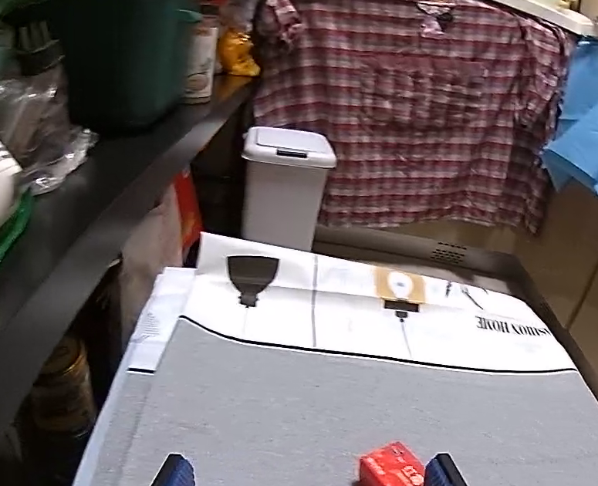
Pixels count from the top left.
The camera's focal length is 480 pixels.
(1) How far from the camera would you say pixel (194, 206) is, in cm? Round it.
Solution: About 92 cm from the camera.
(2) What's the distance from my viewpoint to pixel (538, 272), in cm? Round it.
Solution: The depth is 117 cm.
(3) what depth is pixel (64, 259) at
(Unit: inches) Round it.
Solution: Roughly 9 in.
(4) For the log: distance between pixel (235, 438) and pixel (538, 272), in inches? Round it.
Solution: Around 43 in, point to point.
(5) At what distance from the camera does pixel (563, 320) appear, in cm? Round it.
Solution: Around 101 cm.
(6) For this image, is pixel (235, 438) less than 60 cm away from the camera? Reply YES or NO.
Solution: YES.
